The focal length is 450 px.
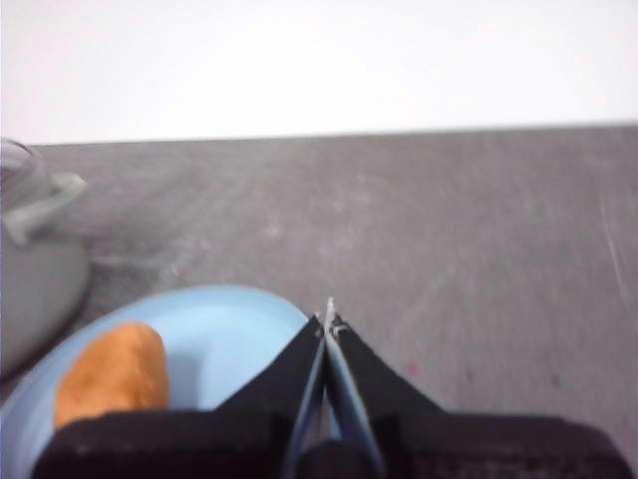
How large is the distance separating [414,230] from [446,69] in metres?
0.338

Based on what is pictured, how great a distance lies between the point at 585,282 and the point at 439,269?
11.6 cm

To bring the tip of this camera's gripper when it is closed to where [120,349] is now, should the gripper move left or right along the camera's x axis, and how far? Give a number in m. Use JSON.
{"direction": "left", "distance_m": 0.122}

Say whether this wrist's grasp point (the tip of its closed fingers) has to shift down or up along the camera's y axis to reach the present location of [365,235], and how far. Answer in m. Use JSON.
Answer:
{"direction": "up", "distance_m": 0.029}

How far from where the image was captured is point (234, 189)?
0.611 m

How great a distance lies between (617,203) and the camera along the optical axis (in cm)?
47.3

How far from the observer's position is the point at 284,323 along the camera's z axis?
341 millimetres

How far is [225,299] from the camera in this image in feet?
1.199

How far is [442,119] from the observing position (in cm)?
72.3

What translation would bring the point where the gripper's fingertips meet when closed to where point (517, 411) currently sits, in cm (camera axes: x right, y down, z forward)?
(11.5, 7.9, 13.9)

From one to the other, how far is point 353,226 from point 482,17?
1.258ft

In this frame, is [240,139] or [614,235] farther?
[240,139]

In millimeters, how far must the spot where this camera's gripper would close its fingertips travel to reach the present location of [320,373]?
26

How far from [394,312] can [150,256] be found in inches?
10.57

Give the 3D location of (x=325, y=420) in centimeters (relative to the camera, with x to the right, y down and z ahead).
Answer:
(0.0, 4.9, 12.2)

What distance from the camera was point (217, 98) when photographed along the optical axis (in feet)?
2.575

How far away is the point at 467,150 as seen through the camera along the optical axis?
2.120 feet

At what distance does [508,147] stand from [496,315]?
0.374 meters

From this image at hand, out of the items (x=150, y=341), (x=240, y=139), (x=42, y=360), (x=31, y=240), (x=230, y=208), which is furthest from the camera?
(x=240, y=139)

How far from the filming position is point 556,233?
436 mm

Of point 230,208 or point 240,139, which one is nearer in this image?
point 230,208

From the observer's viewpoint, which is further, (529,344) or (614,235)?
(614,235)

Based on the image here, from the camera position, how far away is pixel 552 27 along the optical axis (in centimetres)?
62.5

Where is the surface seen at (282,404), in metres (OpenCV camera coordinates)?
(-0.008, 0.030, 0.080)

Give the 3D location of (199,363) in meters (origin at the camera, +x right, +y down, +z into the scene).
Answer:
(-0.092, 0.091, 0.326)

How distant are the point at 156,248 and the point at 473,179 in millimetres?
383

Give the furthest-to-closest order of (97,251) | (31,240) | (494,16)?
(494,16)
(97,251)
(31,240)
